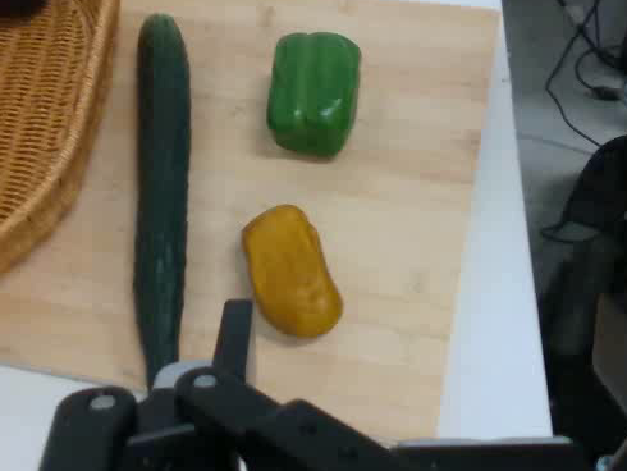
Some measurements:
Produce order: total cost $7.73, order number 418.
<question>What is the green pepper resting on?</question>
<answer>The green pepper is resting on the light wooden board.</answer>
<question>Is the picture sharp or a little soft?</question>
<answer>The picture is a little soft, with slightly blurred edges and little fine detail.</answer>
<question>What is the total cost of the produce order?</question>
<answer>The total cost of the produce order is $7.73.</answer>
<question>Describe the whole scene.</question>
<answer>A black gripper reaches over a light wooden board on a white table, where a long dark green vegetable, a green pepper and a yellowish-brown pepper-like item are laid out. Part of a woven basket shows at the upper left. Off the table on the right there are dark cables and other dark objects on a grey floor.</answer>
<question>Length of the straight line joining point (215, 42) and the pepper at (314, 91)? Measure in mm. Roughly is fine. Digits only.</question>
<answer>142</answer>
